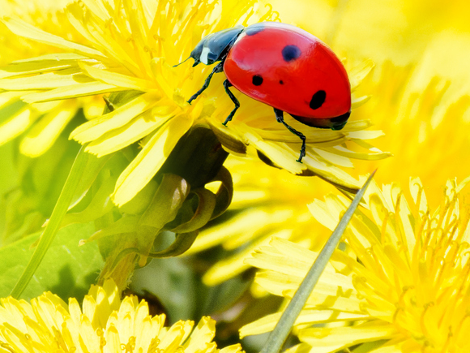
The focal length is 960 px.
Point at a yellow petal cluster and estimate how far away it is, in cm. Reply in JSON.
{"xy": [165, 85], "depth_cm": 4.7}
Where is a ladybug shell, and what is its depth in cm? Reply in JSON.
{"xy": [289, 71], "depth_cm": 4.8}
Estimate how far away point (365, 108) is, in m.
0.057
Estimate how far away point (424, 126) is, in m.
0.057
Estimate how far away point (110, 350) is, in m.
0.043
